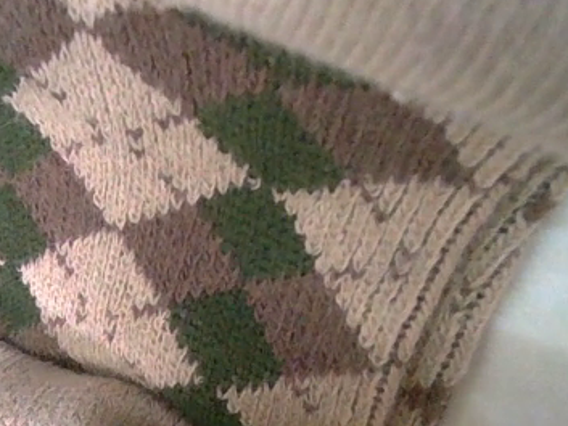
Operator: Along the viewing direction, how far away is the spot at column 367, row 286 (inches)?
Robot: Depth: 2.9 inches.
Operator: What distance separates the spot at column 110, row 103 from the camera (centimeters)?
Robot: I'd say 7.6 centimeters.
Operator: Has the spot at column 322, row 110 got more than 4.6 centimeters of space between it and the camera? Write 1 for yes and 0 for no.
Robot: 1
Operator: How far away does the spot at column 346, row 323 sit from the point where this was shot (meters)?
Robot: Around 0.076 meters.
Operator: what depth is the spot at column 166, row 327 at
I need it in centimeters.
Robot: Looks like 8.2 centimeters.
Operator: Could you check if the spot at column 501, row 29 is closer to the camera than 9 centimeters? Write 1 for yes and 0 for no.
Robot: 1
